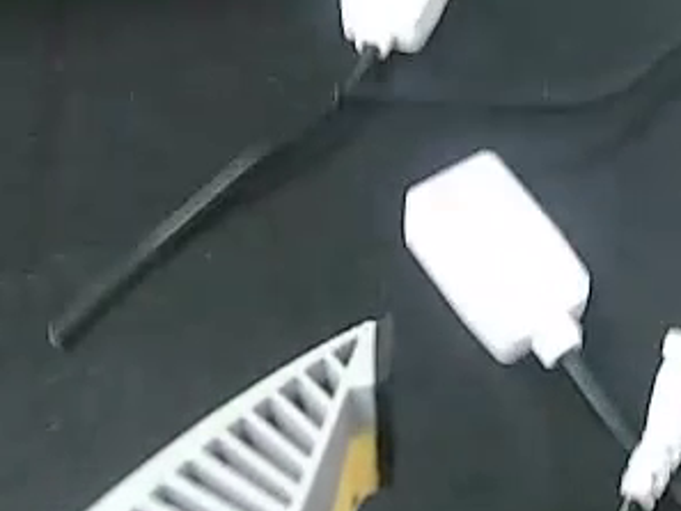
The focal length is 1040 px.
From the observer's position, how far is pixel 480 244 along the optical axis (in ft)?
0.873

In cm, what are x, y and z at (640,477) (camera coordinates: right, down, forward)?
(6.9, 5.1, 24.0)

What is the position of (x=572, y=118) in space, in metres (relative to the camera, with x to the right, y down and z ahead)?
(0.070, -0.041, 0.309)

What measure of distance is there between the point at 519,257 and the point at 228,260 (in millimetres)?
81

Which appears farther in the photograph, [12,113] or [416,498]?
[12,113]

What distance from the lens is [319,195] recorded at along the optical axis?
30.0cm

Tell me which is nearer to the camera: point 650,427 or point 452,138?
point 650,427

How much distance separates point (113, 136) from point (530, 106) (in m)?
0.126

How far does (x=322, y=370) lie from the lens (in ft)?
0.387

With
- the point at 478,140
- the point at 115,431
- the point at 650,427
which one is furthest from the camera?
the point at 478,140

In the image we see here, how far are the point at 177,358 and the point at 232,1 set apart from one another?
132mm

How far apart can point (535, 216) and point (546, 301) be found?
0.077 ft

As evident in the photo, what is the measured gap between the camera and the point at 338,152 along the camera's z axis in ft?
1.012

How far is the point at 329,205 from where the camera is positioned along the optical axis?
299 mm

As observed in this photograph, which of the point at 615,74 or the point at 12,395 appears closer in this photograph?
the point at 12,395

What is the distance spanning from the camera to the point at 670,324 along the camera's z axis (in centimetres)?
26.9

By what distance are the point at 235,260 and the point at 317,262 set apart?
0.074ft

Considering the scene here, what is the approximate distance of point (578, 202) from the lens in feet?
0.960

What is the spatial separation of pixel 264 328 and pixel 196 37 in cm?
11.1

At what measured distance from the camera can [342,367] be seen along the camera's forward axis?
0.116m

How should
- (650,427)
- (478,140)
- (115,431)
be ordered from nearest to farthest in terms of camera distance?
(650,427)
(115,431)
(478,140)

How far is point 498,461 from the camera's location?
25.4cm

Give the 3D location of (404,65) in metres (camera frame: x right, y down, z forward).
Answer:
(0.020, -0.060, 0.326)
